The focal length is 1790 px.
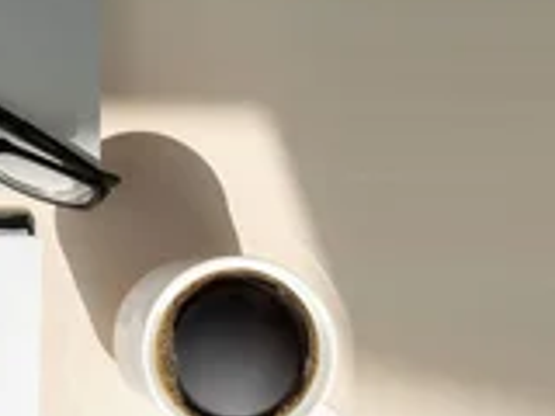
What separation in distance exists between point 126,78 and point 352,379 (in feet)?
0.62

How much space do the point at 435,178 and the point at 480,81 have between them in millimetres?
53

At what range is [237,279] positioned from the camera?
2.75 feet

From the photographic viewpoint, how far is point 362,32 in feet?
2.96

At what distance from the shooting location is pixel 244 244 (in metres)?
0.90

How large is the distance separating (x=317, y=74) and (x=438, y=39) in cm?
6

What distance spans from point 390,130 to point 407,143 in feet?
0.04

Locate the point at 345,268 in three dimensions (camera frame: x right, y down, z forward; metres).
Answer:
(0.03, 0.03, 0.90)

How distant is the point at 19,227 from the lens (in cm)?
88

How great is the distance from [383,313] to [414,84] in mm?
115

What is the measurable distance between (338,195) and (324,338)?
10cm

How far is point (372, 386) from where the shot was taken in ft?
2.96

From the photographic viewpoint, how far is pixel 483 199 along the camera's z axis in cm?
91

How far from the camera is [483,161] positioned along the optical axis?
91cm

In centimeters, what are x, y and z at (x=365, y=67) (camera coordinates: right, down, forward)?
(4, -7, 90)

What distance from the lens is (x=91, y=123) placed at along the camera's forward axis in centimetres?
87

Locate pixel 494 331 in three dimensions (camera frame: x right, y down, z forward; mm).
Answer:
(108, 62, 910)

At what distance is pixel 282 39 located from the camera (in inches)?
35.3
